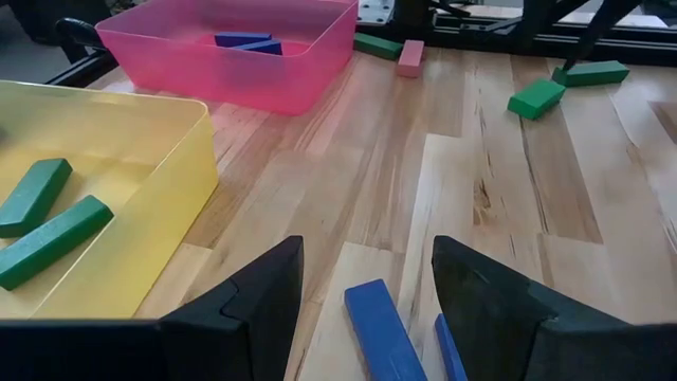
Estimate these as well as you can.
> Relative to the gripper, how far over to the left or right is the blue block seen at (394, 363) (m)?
Right 0.017 m.
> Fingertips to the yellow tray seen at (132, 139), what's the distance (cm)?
27.2 cm.
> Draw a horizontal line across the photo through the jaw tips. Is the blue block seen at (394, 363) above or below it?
Below.
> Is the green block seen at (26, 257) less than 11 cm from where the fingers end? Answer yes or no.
No.
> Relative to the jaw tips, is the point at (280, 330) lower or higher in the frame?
Lower.
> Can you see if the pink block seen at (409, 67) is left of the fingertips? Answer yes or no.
No.
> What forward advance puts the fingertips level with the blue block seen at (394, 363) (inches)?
1.4 in.
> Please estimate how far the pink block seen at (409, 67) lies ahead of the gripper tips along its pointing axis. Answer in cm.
33.2 cm.
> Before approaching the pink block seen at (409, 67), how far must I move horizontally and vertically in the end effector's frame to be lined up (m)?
Right 0.070 m; up 0.058 m.
